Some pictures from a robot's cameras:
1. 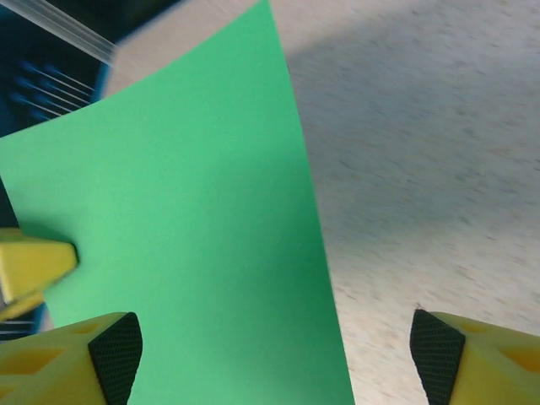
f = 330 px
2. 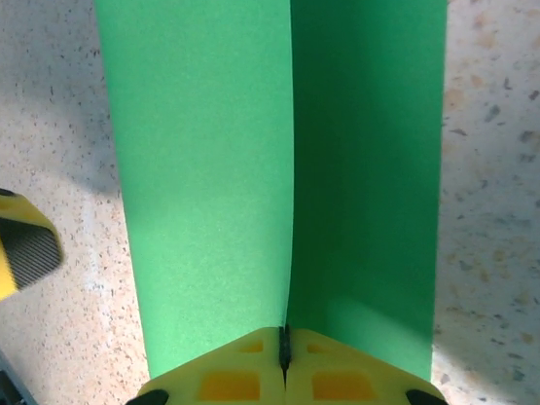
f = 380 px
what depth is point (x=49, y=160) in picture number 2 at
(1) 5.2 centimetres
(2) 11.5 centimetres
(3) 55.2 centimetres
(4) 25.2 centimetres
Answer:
(4) 25.2 centimetres
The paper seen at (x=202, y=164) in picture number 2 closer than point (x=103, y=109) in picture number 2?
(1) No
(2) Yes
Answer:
(2) Yes
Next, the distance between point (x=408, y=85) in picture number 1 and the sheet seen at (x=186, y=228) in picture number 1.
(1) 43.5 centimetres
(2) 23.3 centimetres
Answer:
(2) 23.3 centimetres
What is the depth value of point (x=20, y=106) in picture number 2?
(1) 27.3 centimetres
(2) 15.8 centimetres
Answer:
(1) 27.3 centimetres
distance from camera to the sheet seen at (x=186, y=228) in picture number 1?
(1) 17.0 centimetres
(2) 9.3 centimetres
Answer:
(1) 17.0 centimetres
